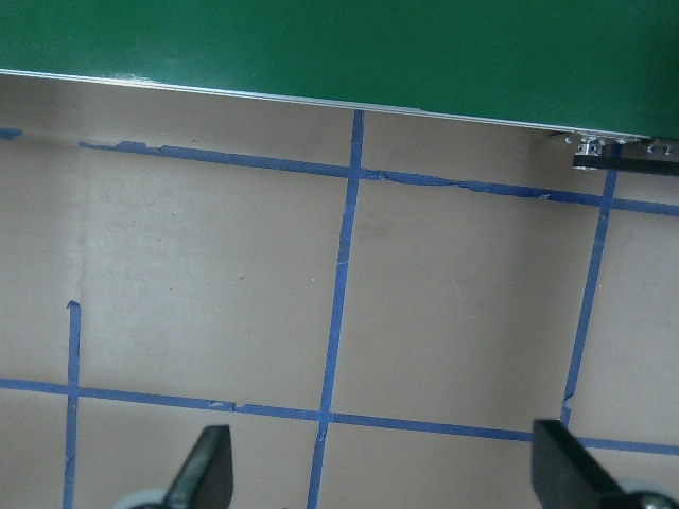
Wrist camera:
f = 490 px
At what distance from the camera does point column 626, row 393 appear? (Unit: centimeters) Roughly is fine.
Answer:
Depth: 49 centimeters.
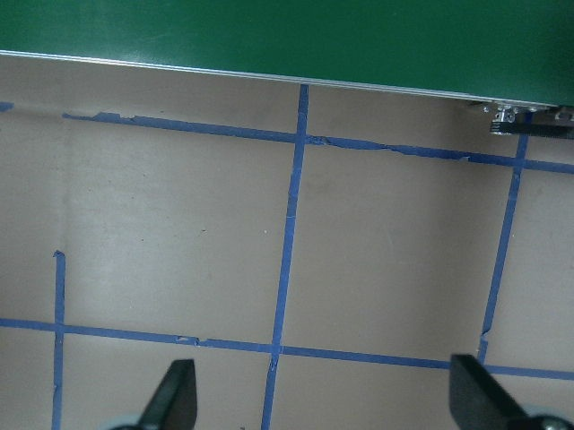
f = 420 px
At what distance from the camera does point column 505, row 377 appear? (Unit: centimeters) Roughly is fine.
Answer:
Depth: 49 centimeters.
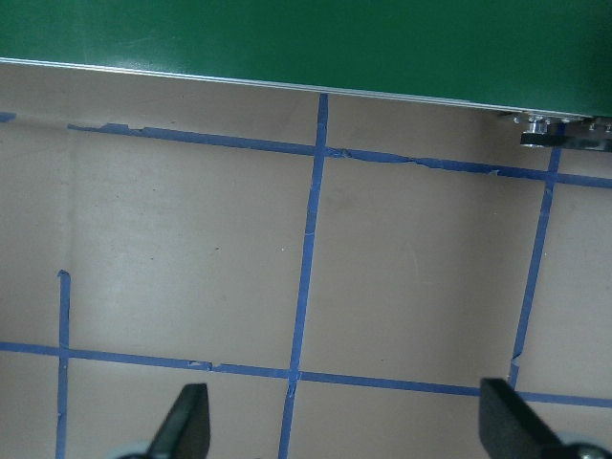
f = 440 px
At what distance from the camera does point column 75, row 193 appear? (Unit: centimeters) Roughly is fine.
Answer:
Depth: 45 centimeters.
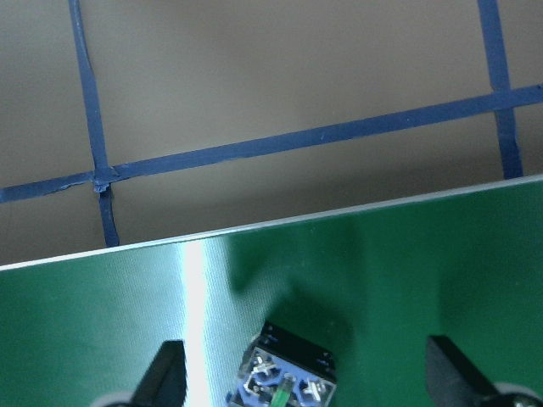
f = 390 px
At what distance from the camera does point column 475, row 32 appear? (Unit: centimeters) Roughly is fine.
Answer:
Depth: 22 centimeters.
